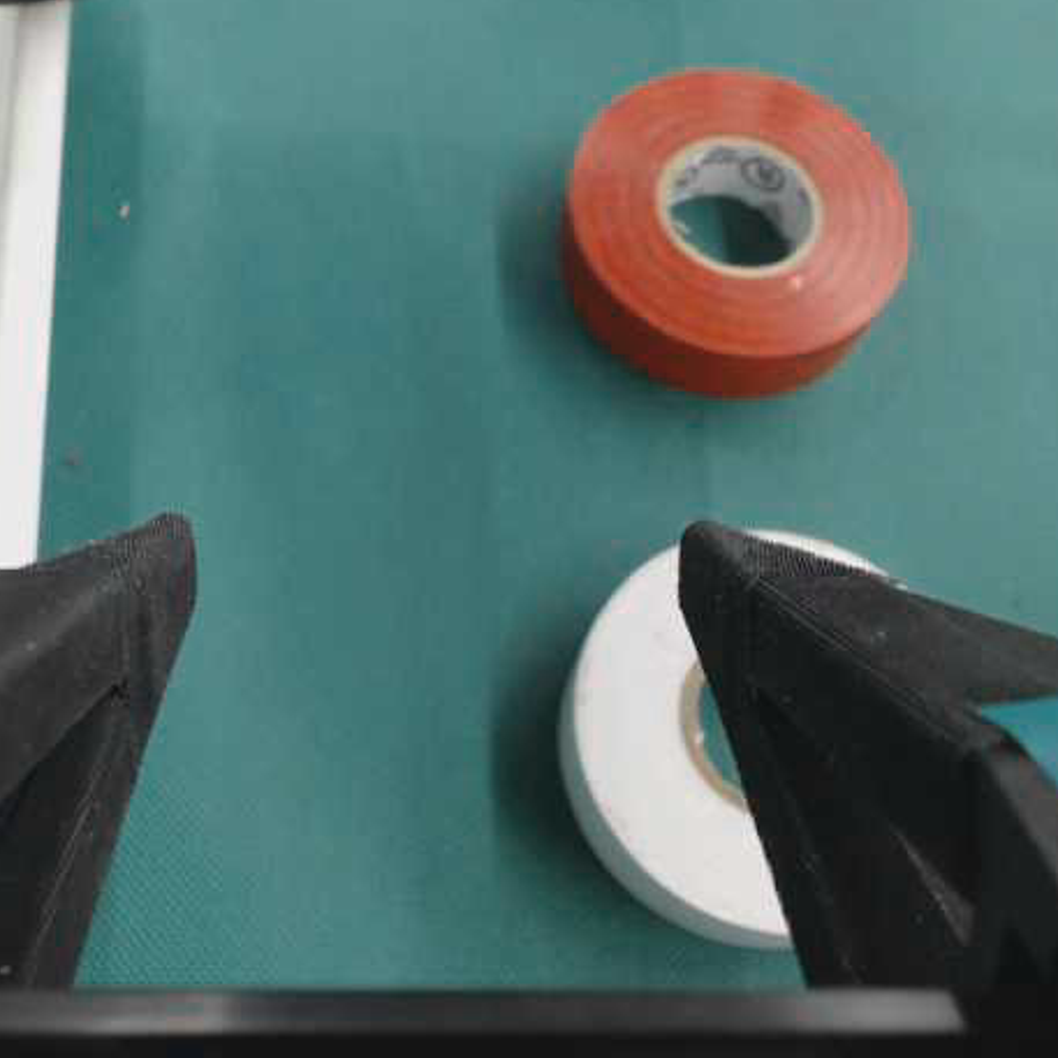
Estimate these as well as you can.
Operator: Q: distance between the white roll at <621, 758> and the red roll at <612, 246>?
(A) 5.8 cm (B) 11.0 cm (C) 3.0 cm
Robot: (B)
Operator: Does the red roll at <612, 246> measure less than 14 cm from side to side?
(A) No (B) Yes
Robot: (B)
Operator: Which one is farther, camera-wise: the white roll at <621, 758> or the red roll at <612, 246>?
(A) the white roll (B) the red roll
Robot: (B)
